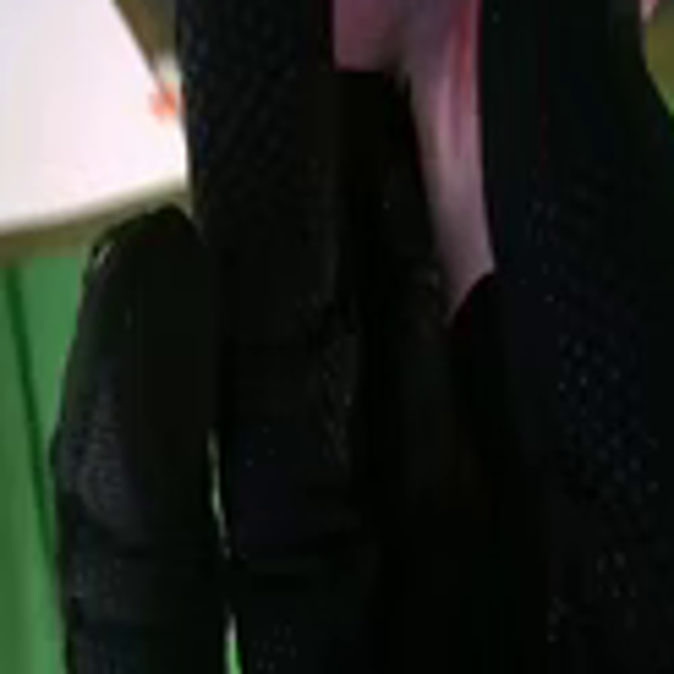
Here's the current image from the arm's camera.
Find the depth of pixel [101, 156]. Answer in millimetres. That's 310 millimetres.
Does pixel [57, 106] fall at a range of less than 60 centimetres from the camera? yes
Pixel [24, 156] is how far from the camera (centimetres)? Around 29.2 centimetres.
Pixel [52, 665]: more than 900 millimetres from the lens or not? yes
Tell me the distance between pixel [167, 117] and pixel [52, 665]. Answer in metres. Roughly 1.120 metres.
